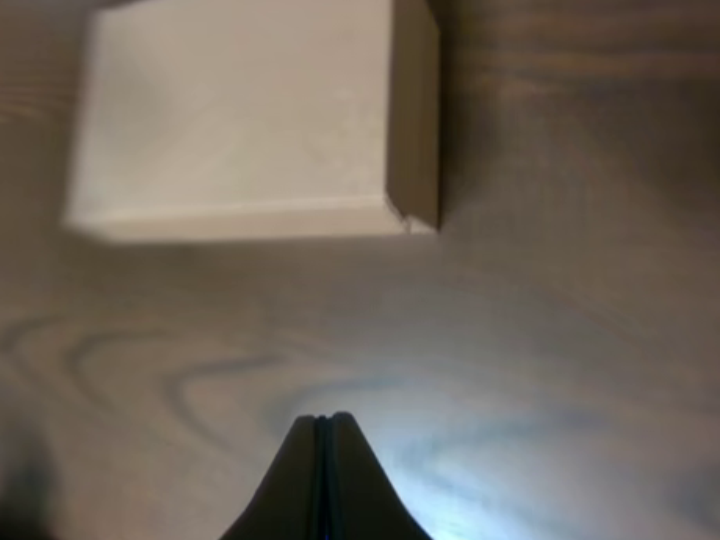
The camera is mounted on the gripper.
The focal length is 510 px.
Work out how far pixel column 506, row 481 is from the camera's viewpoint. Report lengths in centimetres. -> 28.9 centimetres.
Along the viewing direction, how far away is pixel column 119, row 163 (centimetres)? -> 27.6 centimetres.
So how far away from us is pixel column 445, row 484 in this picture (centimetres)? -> 30.0 centimetres.
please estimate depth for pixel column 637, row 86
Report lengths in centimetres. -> 28.4 centimetres.
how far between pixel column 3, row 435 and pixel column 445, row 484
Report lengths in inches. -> 15.8 inches.
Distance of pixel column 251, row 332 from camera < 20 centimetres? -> Nope.
